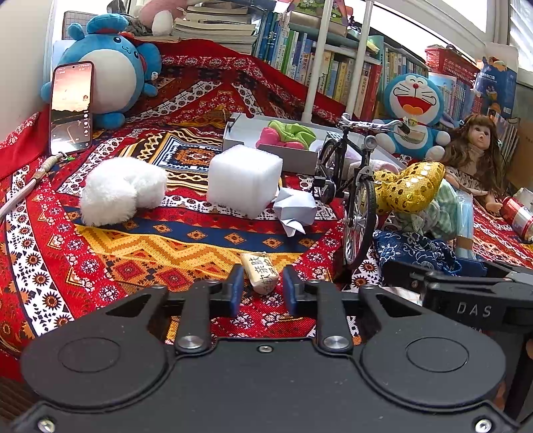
<question>What's the distance from my viewpoint to the patterned red blanket at <140, 246>?</question>
<answer>0.18 m.</answer>
<question>Please work out how wide the crumpled white paper at <294, 210> is.</question>
<answer>0.04 m.</answer>
<question>Find a small tan wrapped packet and give the pixel.</question>
<answer><260, 273></answer>
